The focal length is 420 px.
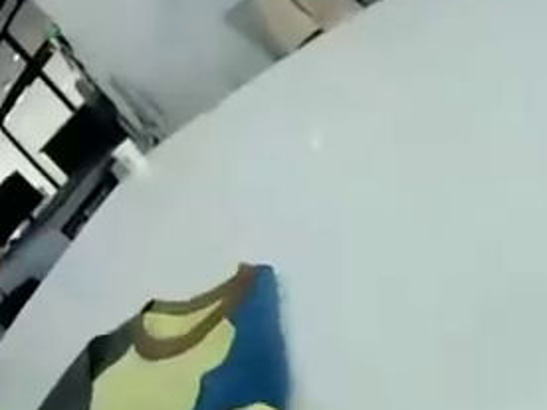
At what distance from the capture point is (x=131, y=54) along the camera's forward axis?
2632mm

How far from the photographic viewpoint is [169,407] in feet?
0.808

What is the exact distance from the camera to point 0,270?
2483 millimetres

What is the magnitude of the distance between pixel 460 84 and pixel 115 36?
2.748 m

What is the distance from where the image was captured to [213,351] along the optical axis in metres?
0.269

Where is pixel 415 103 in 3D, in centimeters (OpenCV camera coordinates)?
(13.8, -9.7, 38.2)

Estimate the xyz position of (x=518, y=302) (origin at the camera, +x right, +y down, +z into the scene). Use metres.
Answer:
(0.114, 0.042, 0.166)

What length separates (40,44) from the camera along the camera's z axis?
3426 mm

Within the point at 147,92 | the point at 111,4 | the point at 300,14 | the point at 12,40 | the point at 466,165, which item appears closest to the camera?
the point at 466,165

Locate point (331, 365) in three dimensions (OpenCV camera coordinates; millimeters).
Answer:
(32, 84, 208)

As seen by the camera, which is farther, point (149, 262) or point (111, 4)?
point (111, 4)

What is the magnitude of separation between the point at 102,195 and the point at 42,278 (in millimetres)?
704

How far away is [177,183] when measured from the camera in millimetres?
725

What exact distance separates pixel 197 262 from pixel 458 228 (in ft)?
0.874

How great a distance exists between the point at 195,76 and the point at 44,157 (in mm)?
2524

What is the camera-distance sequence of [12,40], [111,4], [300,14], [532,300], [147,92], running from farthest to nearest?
[12,40] → [147,92] → [111,4] → [300,14] → [532,300]

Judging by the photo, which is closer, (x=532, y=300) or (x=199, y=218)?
(x=532, y=300)

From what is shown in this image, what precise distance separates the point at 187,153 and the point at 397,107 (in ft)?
1.866

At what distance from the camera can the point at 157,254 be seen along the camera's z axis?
507mm

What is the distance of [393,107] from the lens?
40.6cm

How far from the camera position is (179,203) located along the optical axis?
2.046 ft

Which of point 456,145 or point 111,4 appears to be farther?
point 111,4
